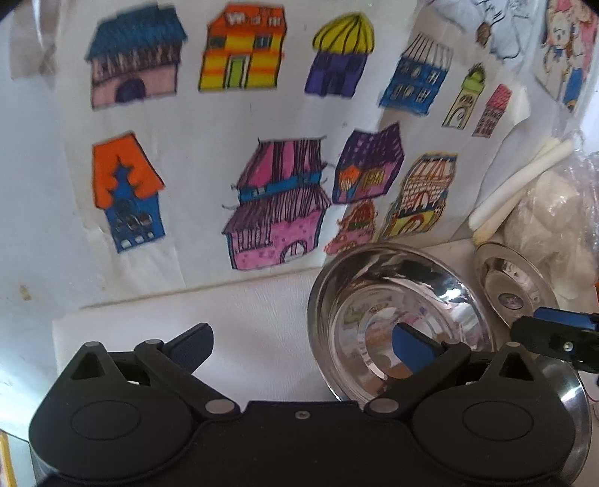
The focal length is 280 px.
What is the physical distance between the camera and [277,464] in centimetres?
4.2

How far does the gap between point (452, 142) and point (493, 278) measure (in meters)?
0.184

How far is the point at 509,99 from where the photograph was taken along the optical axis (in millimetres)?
184

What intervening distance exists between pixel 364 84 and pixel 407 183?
0.107 metres

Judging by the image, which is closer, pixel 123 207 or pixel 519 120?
pixel 123 207

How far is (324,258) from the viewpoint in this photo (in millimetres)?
248

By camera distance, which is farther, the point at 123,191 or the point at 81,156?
the point at 123,191

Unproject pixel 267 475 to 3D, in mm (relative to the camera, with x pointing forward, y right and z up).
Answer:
(39, -6, -39)

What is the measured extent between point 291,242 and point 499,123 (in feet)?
0.803

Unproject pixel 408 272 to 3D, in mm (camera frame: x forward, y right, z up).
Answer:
(219, 87, -11)

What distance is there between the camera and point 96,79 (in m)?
0.082

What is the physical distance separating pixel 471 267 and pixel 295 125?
0.869 ft

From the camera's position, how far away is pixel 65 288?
0.155 m

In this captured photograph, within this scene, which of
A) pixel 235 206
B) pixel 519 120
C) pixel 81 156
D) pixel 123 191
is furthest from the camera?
pixel 519 120

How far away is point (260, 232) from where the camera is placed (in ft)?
0.659

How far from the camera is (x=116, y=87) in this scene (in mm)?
90

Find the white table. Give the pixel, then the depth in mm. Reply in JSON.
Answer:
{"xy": [240, 322], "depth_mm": 198}

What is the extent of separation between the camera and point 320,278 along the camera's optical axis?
0.648 ft
